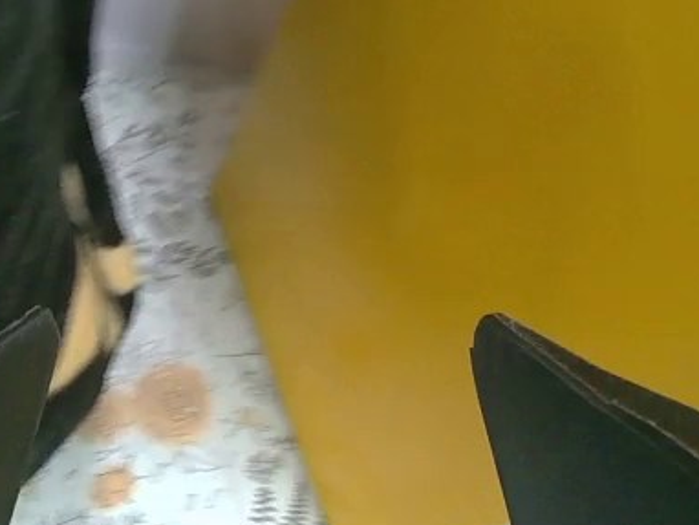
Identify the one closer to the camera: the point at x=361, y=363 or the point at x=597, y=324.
The point at x=597, y=324.
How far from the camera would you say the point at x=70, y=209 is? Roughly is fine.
Approximately 262 mm.
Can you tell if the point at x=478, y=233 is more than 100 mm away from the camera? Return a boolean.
True
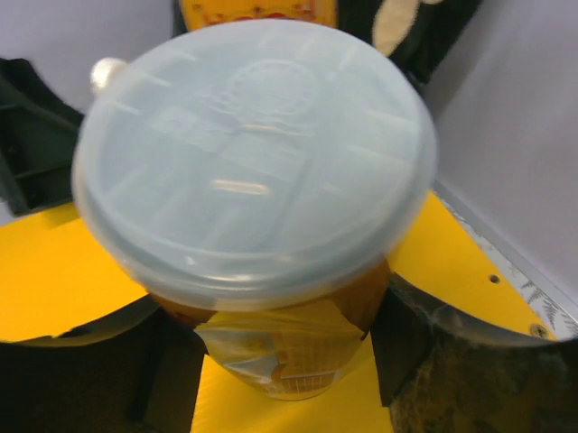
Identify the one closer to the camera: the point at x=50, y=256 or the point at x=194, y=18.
The point at x=194, y=18.
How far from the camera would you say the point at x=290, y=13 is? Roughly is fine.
Approximately 131 mm.
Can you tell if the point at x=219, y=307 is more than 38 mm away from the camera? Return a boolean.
True
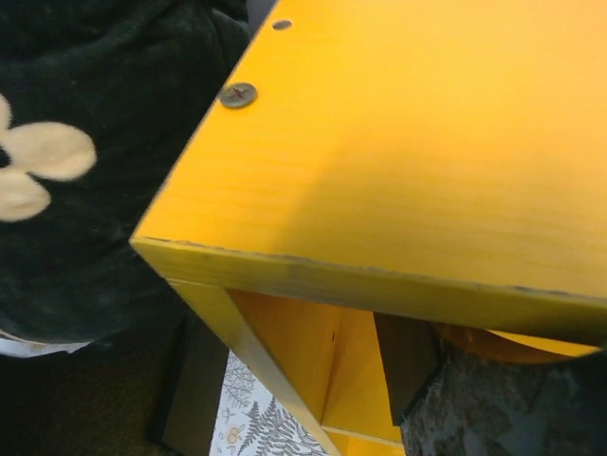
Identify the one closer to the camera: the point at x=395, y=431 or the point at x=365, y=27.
The point at x=365, y=27.
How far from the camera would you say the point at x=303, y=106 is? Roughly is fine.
Approximately 72 mm.
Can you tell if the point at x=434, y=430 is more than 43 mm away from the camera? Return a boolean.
True
